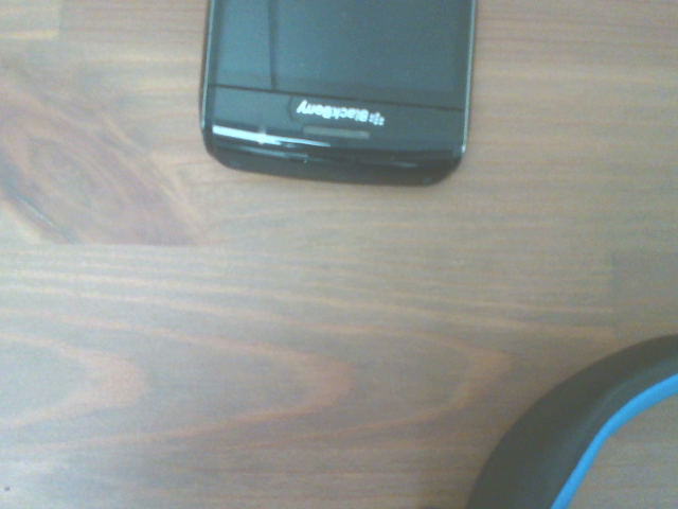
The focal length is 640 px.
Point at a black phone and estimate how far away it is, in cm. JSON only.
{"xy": [339, 86], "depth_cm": 14.0}
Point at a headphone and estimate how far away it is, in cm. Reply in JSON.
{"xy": [593, 435], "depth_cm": 13.2}
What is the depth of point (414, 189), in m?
0.15
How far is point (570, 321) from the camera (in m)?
0.15
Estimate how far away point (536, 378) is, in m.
0.15
